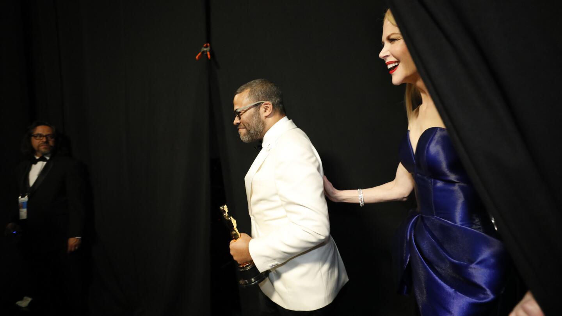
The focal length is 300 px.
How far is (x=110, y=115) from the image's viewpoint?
111 inches

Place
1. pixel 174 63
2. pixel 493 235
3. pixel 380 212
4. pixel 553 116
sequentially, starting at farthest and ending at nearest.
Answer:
pixel 174 63, pixel 380 212, pixel 493 235, pixel 553 116

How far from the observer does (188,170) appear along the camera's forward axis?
94.8 inches

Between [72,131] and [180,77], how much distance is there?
147 cm

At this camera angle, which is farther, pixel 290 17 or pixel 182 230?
pixel 182 230

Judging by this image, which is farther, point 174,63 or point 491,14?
point 174,63

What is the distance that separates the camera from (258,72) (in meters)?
2.17

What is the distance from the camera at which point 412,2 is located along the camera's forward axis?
24.6 inches

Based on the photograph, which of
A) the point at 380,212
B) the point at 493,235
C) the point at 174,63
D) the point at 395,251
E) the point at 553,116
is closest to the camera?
the point at 553,116

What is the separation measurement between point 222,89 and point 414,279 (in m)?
1.79

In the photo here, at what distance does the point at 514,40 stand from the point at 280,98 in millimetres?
1105

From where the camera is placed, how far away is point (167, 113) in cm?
249

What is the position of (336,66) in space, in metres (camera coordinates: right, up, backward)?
(0.38, 0.63, -2.04)

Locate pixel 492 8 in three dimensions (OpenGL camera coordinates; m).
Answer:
(0.40, 0.28, -0.55)

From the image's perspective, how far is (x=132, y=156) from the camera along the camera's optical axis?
2721mm

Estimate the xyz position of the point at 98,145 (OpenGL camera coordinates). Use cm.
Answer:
(-179, 12, -290)

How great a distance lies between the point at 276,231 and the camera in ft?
4.10

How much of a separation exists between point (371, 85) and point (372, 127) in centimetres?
29

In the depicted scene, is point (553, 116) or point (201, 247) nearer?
point (553, 116)

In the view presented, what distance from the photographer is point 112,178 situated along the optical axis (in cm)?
288

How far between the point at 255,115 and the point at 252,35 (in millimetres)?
947

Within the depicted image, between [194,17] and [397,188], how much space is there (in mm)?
1961

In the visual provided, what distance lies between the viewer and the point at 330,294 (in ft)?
4.38
